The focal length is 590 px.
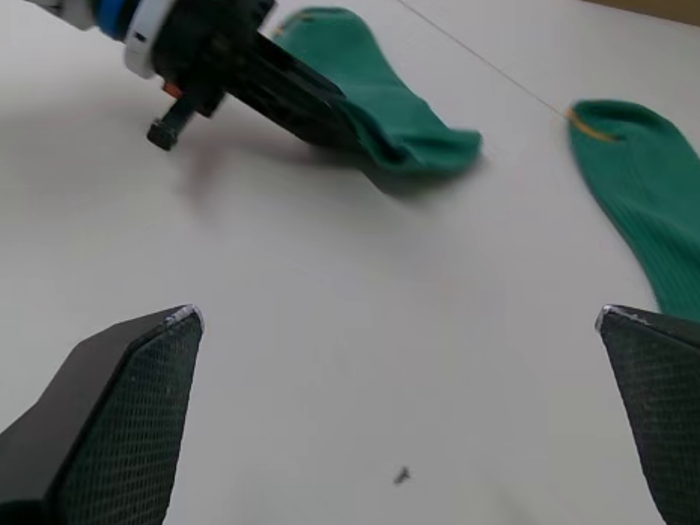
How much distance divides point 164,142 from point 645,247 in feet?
0.762

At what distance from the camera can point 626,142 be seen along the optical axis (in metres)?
0.344

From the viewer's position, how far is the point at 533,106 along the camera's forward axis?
39.7 cm

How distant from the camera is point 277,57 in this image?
0.944 ft

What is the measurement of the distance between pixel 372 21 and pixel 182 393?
42.9cm

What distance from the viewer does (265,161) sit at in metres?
0.321

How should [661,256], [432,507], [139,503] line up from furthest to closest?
[661,256] → [432,507] → [139,503]

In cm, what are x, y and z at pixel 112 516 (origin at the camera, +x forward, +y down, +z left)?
(6.6, 2.9, 2.7)

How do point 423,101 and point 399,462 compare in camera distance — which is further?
point 423,101

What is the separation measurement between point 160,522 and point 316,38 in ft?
1.172

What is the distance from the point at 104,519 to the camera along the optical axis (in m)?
0.065

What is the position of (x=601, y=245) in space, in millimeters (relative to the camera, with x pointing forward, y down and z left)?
(305, -9, -131)

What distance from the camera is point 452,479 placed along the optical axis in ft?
0.643

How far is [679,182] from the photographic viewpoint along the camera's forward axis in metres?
0.321

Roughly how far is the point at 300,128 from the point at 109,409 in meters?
0.250

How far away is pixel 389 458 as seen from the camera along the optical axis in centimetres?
20.0

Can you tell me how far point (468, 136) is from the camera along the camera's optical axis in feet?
1.068

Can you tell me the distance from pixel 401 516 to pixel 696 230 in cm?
20.9

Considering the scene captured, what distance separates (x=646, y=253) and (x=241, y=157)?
0.212 meters

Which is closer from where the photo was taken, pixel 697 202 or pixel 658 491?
pixel 658 491

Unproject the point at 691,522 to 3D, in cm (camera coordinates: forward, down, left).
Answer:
(7.6, 3.4, -4.5)

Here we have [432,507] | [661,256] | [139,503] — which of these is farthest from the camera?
[661,256]
